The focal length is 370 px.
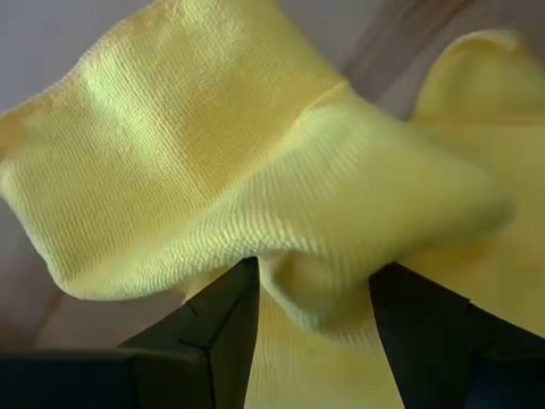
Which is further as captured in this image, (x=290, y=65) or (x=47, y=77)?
(x=47, y=77)

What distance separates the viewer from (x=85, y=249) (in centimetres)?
17.5

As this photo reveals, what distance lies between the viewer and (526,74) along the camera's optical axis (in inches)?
6.25

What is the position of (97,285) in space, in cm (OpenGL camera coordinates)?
(-8.2, -3.8, -17.4)

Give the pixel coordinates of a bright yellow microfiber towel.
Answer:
(256, 194)

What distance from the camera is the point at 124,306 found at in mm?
200

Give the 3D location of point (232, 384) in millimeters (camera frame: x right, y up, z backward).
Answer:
(-8, -36, -73)

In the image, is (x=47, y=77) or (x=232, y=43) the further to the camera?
(x=47, y=77)

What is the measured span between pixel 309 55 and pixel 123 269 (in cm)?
12.7

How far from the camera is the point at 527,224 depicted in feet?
0.51

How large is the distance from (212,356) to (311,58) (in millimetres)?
136

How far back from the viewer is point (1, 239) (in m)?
0.20

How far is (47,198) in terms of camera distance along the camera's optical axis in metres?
0.18

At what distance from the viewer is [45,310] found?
8.04 inches

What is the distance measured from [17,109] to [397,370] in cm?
19.5

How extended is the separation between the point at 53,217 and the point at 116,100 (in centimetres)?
6.3

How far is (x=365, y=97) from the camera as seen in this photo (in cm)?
17.2
